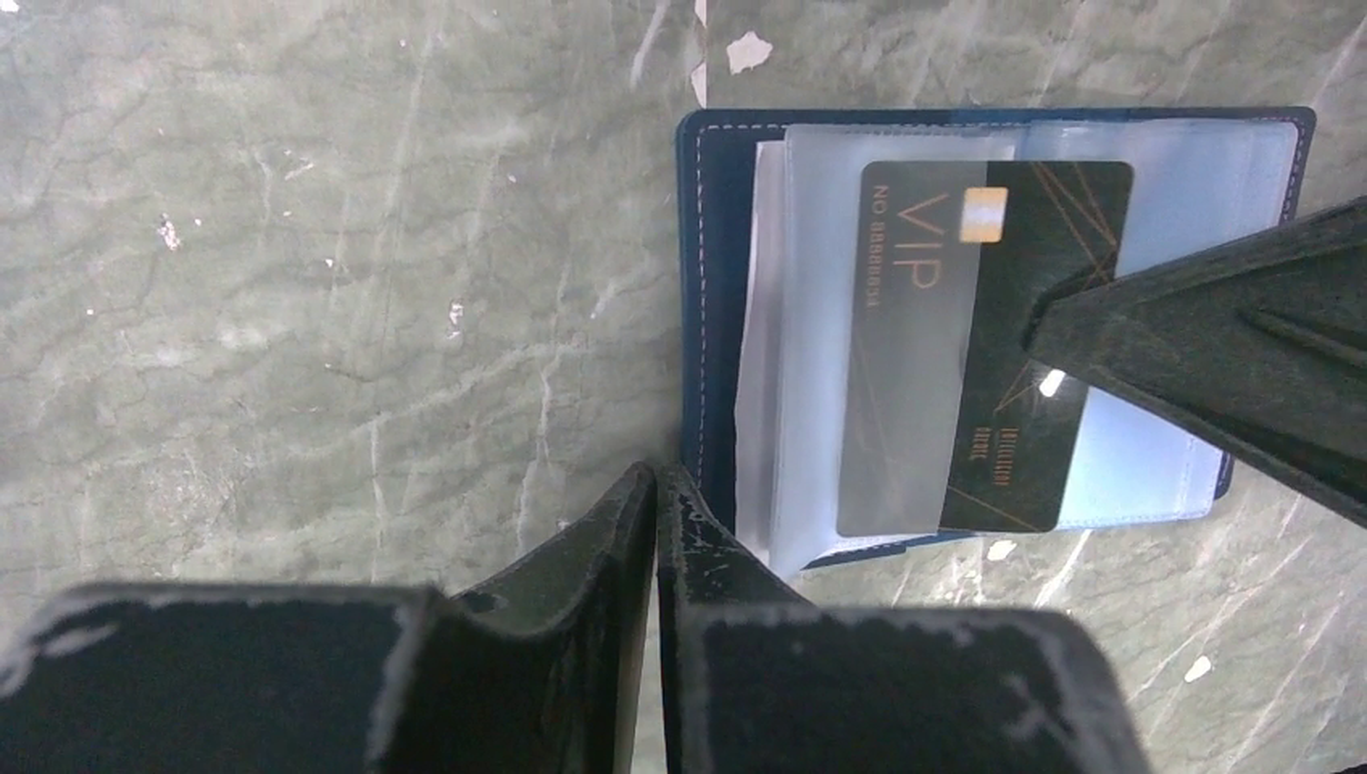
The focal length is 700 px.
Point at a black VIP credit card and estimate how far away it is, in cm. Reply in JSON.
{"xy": [984, 233], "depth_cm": 14.1}
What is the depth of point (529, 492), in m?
0.146
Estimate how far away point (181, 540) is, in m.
0.131
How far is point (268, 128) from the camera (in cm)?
11.4
